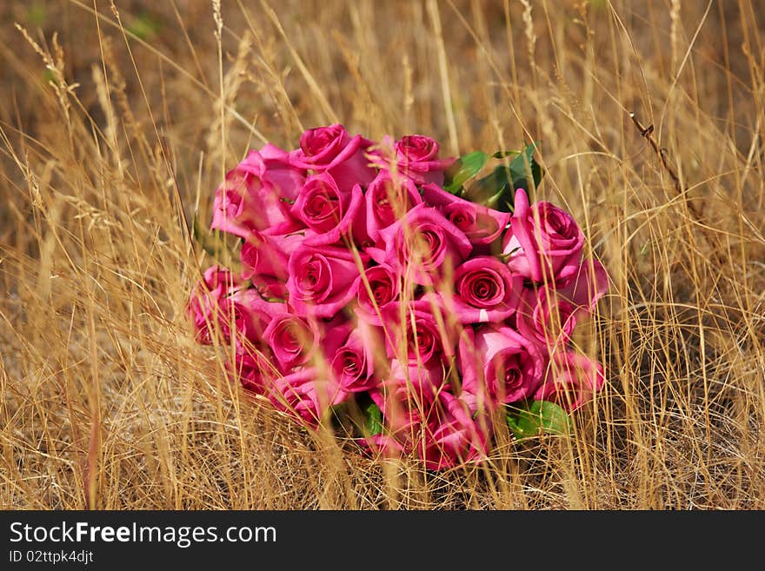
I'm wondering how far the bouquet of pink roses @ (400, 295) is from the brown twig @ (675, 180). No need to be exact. 25 centimetres
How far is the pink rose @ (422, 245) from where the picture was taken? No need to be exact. 73 centimetres
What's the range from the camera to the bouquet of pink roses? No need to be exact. 74 centimetres
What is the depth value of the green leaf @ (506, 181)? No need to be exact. 80 centimetres
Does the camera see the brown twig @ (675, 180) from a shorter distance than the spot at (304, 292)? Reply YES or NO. NO
